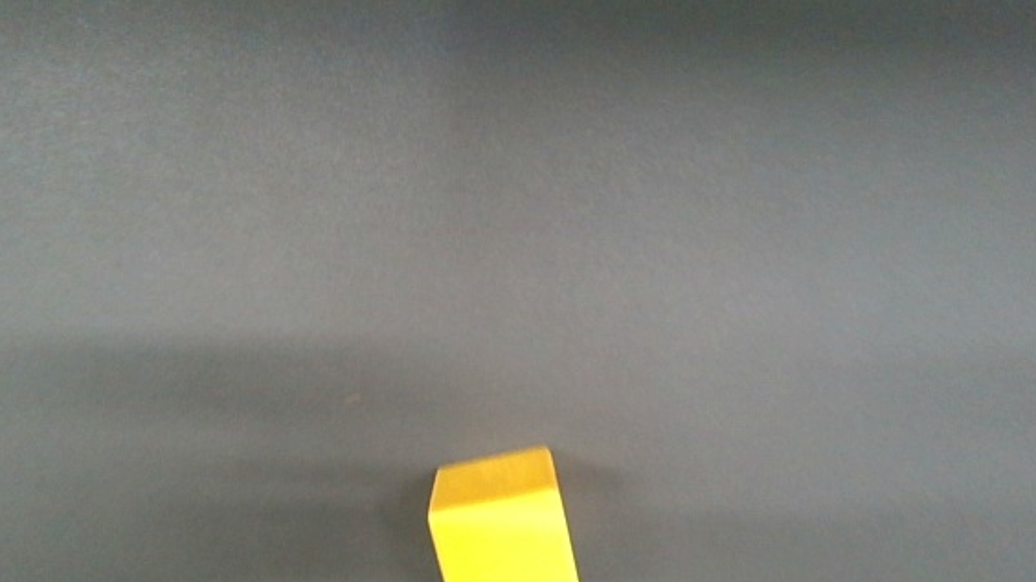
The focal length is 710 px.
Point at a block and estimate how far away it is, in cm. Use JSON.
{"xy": [504, 538], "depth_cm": 25.7}
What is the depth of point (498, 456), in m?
0.306
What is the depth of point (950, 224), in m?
0.286
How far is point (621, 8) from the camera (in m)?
0.269
